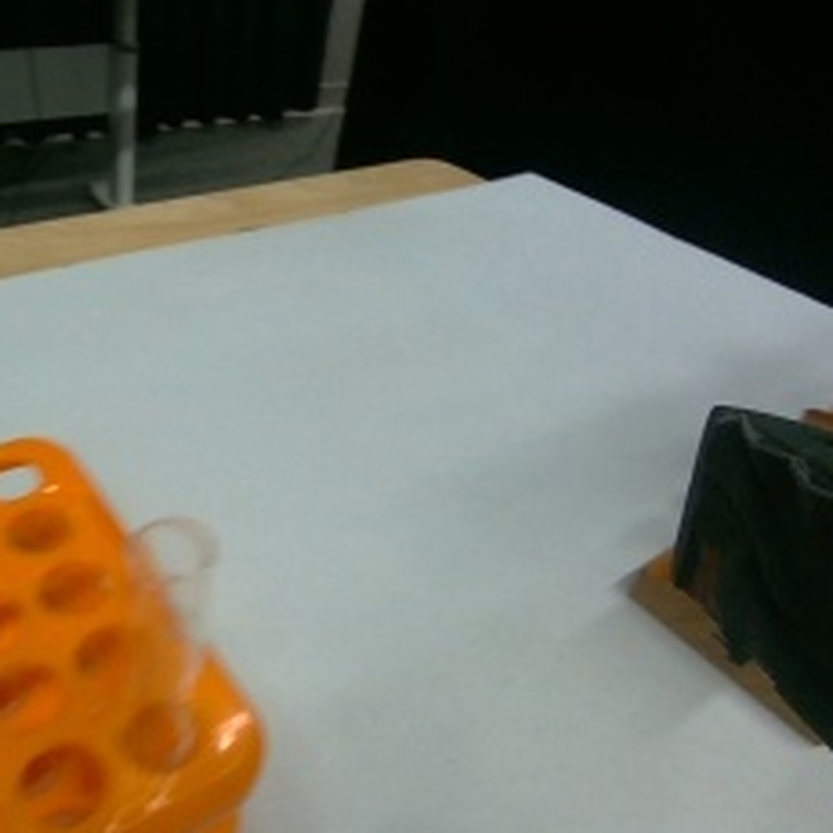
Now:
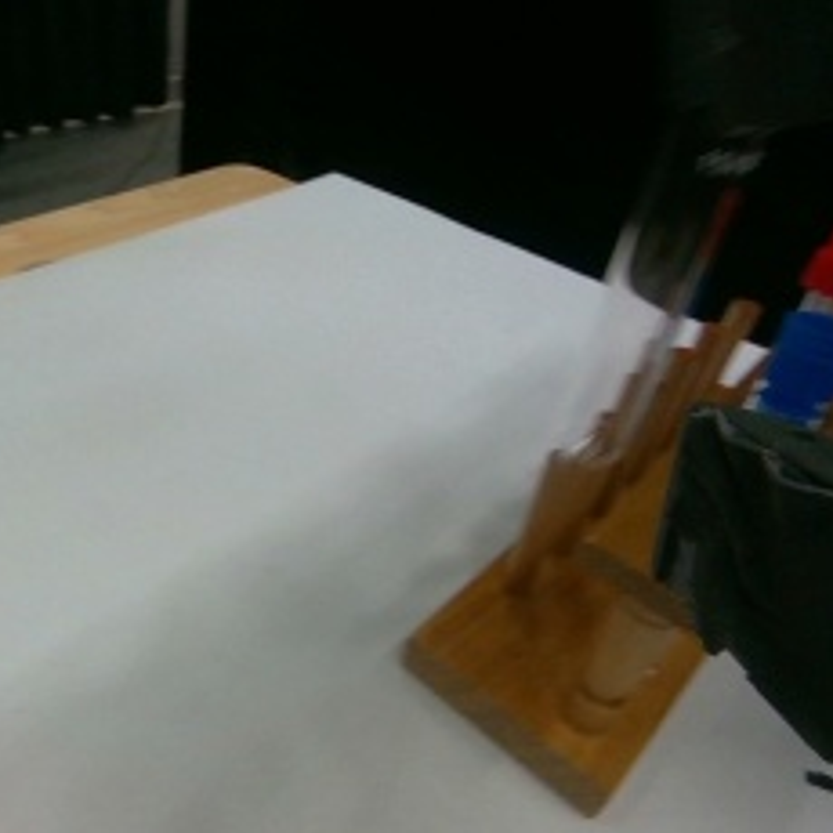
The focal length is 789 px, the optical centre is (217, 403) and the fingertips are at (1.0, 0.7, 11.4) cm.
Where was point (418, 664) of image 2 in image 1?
[646, 594]
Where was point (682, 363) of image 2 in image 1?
out of view
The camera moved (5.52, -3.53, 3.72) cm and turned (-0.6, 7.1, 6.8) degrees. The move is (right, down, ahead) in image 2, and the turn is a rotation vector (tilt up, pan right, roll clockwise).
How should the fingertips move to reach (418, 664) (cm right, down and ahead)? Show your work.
In image 1: (646, 594)
Lens distortion: small
Corrected for the turn = (646, 594) rotated by (0.6, -7.1, -6.8) degrees = (544, 531)
Disparity in y = 531 - 664 = -133 px
Pixels from centre = 531 - 403 = 128 px
Depth = (focal length × move down - pixels from centre × move ahead) / disparity = (789 × (-3.53) - 128 × 3.72) / (-133) = (-2785.17 - 476.16) / (-133) = -3261.33 / (-133) = 24.5 cm
Right of the camera = (x - centre x) × depth / focal length = (418 - 217) × 24.5 / 789 = 6.2 cm
Down from the camera = (y - centre y) × depth / focal length = (664 - 403) × 24.5 / 789 = 8.1 cm
Offset = (right, down, depth) - fingertips = (6.2, 8.1, 24.5) - (1.0, 0.7, 11.4) = (5.2, 7.4, 13.1) cm
Would closing now pinch that exact spot? no
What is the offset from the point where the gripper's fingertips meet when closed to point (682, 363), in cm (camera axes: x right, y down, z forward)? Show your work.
In image 1: out of view, so can't triangulate
Depth ≈ 28.4 cm
Right of the camera ≈ 16.9 cm
Down from the camera ≈ -1.4 cm
Offset = (right, down, depth) - fingertips = (16.9, -1.4, 28.4) - (1.0, 0.7, 11.4) = (15.9, -2.1, 17.0) cm
Would closing now pinch that exact spot? no
